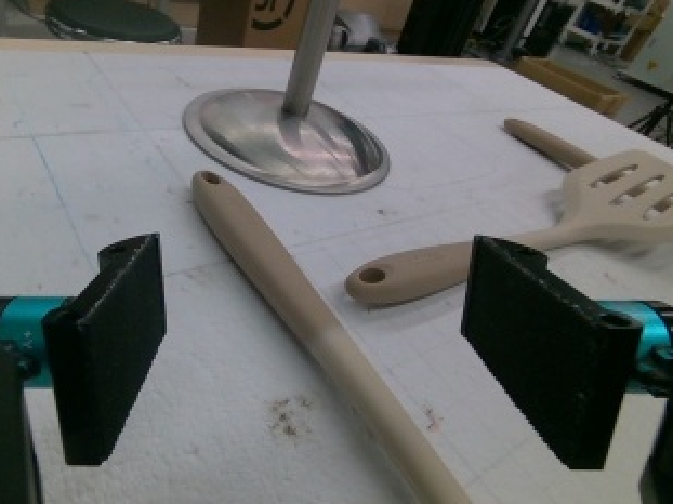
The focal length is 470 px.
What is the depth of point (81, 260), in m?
0.20
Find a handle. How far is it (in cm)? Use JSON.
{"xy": [252, 245], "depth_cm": 20.6}
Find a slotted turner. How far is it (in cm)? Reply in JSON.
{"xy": [635, 200], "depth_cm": 31.8}
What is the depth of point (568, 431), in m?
0.07
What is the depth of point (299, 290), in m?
0.19
